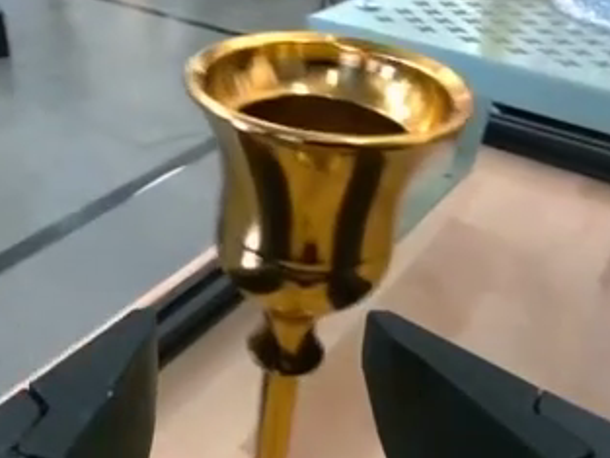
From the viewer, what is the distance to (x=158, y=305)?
296mm

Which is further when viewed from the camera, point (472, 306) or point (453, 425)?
point (472, 306)

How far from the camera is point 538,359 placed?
1.051 ft

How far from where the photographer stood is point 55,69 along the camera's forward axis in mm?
2739

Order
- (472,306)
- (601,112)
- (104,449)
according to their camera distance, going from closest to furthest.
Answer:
(104,449) < (601,112) < (472,306)

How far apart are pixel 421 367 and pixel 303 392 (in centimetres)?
20.6

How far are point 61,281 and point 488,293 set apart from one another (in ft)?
4.71

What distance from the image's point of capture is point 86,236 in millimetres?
1753

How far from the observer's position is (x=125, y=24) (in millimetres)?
3305

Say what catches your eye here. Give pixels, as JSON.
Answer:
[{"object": "tall gold candle stick holder", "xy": [328, 180]}]

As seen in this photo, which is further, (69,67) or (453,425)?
(69,67)

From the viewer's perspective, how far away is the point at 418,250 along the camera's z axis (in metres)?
0.39

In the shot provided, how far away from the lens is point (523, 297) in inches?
14.15

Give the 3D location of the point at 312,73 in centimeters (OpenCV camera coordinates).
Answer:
(0.1, -2.4, 10.1)

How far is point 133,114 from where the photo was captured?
2422mm

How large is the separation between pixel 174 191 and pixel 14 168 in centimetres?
57.0

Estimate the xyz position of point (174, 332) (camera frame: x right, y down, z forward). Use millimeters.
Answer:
(-61, 48, 289)

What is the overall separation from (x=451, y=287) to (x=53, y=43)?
10.165ft
